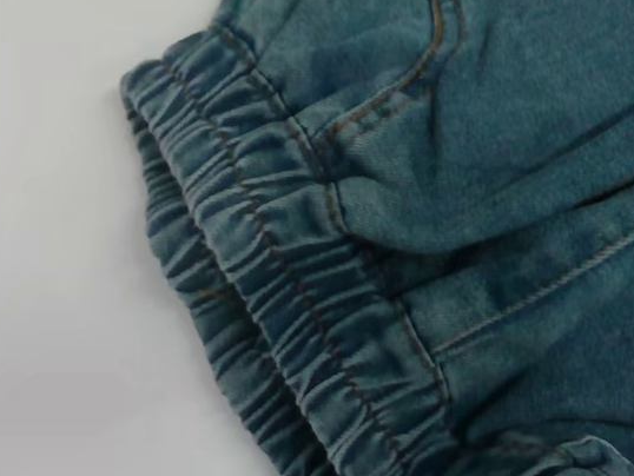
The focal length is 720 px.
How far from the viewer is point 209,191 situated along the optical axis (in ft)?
0.71

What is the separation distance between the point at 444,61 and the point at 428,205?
0.05 meters

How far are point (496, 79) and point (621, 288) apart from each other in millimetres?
75

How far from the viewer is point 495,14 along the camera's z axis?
0.24 metres

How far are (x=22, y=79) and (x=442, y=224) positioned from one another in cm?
16.3

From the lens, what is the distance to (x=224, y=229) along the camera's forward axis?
211 millimetres

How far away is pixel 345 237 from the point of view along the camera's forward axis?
0.21m

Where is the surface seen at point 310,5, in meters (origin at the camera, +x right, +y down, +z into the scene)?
(-0.002, -0.077, 0.241)

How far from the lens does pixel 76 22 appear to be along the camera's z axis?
26.8 cm

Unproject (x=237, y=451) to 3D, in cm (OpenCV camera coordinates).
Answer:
(-2.6, 6.9, 23.2)

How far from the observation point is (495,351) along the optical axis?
204mm

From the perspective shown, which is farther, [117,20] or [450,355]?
[117,20]

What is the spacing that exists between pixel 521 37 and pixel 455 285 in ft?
0.29

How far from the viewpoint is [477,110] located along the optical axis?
22.1 centimetres

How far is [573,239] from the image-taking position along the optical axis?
0.20 m

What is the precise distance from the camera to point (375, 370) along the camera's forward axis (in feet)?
0.68

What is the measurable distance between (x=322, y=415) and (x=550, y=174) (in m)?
0.10

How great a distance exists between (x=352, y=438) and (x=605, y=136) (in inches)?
4.53

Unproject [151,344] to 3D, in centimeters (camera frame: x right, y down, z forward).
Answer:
(-5.5, 3.6, 24.1)
